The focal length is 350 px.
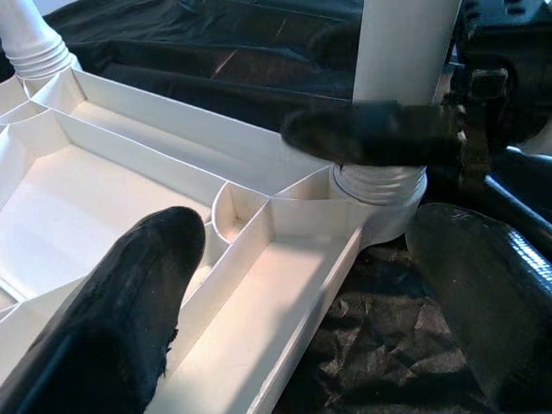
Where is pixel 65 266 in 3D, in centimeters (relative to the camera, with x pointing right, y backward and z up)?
(-11.1, -18.0, -3.1)

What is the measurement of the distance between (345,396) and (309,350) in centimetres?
2.2

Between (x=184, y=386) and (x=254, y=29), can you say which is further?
(x=254, y=29)

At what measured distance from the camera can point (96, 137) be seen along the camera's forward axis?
0.231 metres

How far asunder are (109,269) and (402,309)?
0.127m

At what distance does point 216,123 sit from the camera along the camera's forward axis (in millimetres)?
228

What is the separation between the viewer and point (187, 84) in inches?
11.62

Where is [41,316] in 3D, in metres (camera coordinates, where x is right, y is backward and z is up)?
(-0.096, -0.141, -0.045)

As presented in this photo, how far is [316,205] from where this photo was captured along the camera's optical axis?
169mm

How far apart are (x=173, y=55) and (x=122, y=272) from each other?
30.8 cm

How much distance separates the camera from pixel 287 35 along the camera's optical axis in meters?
0.335

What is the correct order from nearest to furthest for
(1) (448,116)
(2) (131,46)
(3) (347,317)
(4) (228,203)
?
(1) (448,116) → (3) (347,317) → (4) (228,203) → (2) (131,46)

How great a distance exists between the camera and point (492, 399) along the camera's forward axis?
0.069m

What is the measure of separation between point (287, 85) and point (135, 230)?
0.758 ft

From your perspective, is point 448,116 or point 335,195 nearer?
point 448,116

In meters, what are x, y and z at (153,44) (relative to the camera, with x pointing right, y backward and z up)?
(-0.121, -0.335, 0.158)

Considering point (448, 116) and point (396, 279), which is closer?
point (448, 116)

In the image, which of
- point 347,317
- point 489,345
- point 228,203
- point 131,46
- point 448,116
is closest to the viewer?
point 489,345

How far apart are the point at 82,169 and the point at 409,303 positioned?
0.718 ft

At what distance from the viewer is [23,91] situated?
0.883 feet

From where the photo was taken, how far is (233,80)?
0.291 m

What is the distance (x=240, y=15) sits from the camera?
14.54 inches

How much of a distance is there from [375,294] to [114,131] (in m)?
0.209
